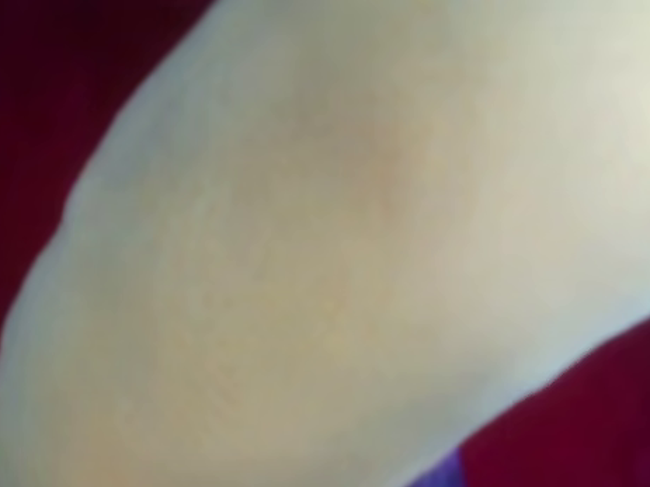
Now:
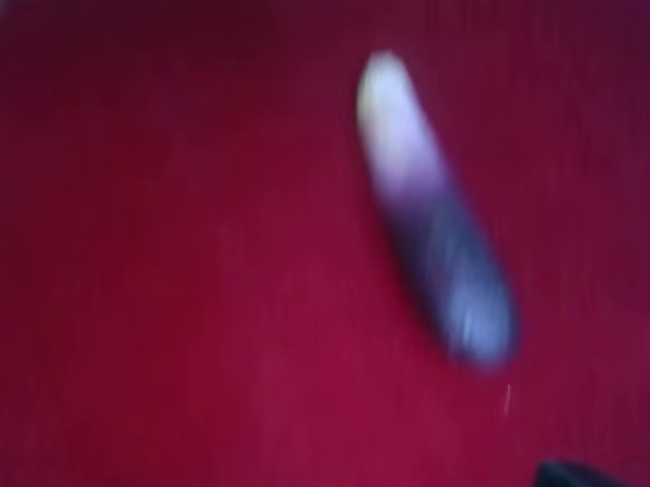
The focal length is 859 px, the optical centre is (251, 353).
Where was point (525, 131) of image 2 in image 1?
[533, 424]
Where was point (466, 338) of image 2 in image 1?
out of view
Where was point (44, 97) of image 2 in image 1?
out of view
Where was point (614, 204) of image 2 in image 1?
out of view
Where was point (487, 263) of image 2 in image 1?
out of view
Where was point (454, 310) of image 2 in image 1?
out of view
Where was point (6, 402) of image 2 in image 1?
out of view
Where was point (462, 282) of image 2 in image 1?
out of view
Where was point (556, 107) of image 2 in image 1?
[573, 404]
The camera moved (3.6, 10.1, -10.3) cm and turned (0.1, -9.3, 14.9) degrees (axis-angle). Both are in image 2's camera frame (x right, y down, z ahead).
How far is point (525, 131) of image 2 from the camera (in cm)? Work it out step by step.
Same point in image 1: (533, 424)
Lens distortion: small
With the camera's turn undone = (533, 424) rotated by (-0.1, 9.3, -14.9) degrees = (706, 331)
Disparity in y = 331 − 131 = 200 px
Pixels from centre = 331 − 353 = -22 px
Depth = (focal length × move down − pixels from centre × move ahead) ÷ disparity = (859 × 10.1 − (-22) × (-10.3)) ÷ 200 = (8675.9 − 226.6) ÷ 200 = 8449.3 ÷ 200 = 42.2 cm
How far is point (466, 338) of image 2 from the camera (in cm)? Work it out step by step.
Same point in image 1: out of view, so can't triangulate
Depth by eye ≈ 39.9 cm
